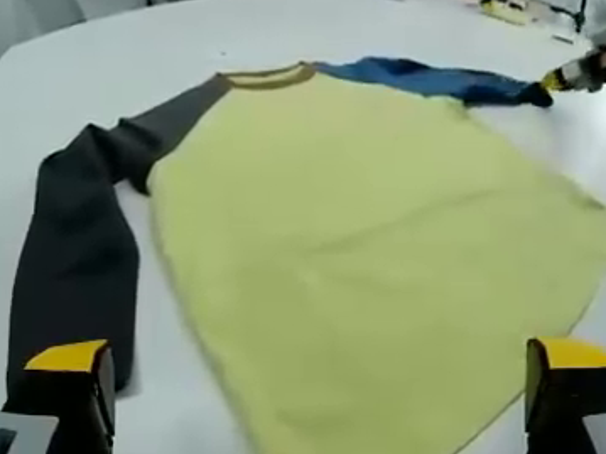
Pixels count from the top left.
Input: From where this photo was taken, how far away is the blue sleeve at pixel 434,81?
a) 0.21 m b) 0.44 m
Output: b) 0.44 m
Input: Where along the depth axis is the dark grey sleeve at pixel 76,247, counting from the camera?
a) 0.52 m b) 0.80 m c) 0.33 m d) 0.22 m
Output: d) 0.22 m
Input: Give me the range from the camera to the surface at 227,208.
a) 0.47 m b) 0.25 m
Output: b) 0.25 m
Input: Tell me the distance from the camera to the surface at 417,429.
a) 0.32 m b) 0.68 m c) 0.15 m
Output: c) 0.15 m
